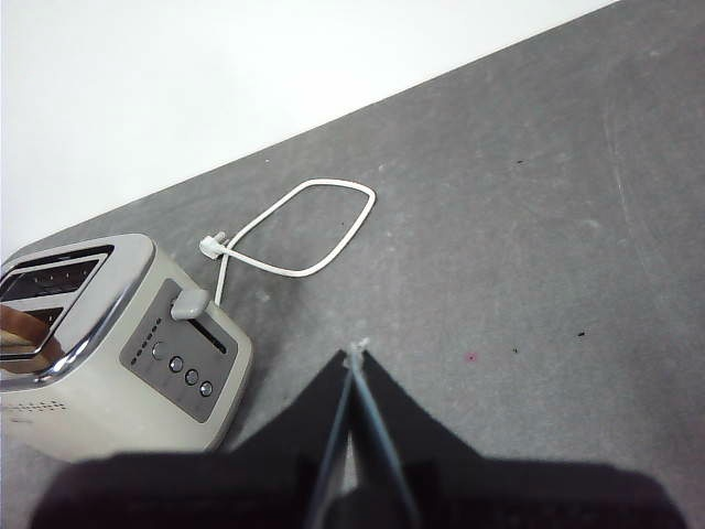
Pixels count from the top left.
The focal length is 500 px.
Along the optical axis, what's the offset from the surface at (324, 482) to the surface at (446, 25)? (in inches)

25.1

the depth at the tabletop at (530, 222)? (in inches)

19.4

Is the surface at (426, 260) or is the surface at (192, 151) the farther one from the camera?

surface at (192, 151)

